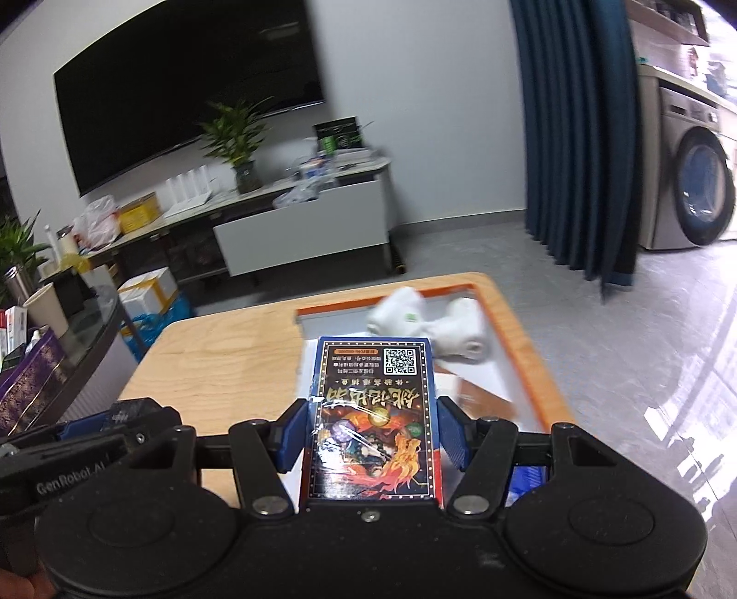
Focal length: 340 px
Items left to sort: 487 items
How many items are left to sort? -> There are 487 items left to sort.
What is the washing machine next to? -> The washing machine is next to a dark blue curtain.
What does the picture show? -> A black gripper holds a colorful card box over a wooden table in a home with a wall-mounted TV, a long cabinet, a curtain and a washing machine.
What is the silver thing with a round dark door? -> It is a front-loading washing machine.
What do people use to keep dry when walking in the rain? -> An umbrella or a raincoat
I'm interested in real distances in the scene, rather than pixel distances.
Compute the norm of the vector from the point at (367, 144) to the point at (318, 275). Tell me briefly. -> 25.8 inches
